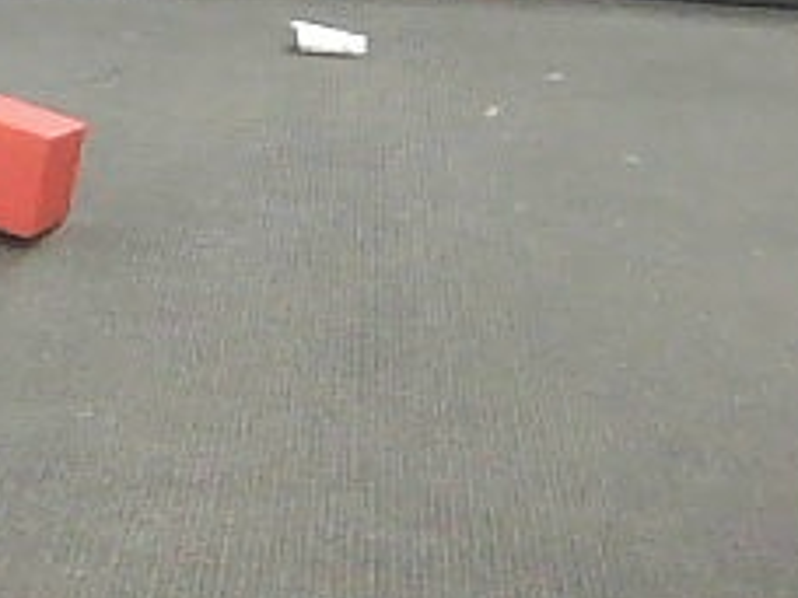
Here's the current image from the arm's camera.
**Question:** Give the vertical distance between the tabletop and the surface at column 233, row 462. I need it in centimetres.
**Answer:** It's 0.0cm up.

